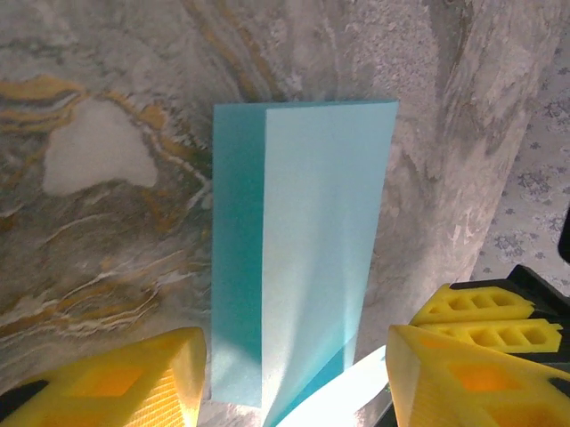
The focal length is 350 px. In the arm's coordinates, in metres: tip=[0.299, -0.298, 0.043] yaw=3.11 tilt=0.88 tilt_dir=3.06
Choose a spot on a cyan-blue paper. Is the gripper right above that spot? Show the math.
Cyan-blue paper: pixel (299, 166)
Spot straight below the gripper: (267, 327)
Gap right in the image ≈ 0.016 m
Gap up in the image ≈ 0.043 m
Image right, in the arm's axes = (cos(yaw), sin(yaw)) = (cos(3.11), sin(3.11)) = (-1.000, 0.032)
Image up, in the arm's axes = (-sin(yaw), cos(yaw)) = (-0.032, -1.000)
Move = gap right × image right + gap up × image up = 0.016 × (-1.000, 0.032) + 0.043 × (-0.032, -1.000) = (-0.017, -0.042) m
Goal = tip + move = (0.299, -0.298) + (-0.017, -0.042) = (0.282, -0.340) m
Length of the move = √((-0.017)² + (-0.042)²) = 0.045 m
Lined up (within 0.02 m)? 0.045 ≥ 0.02, so no
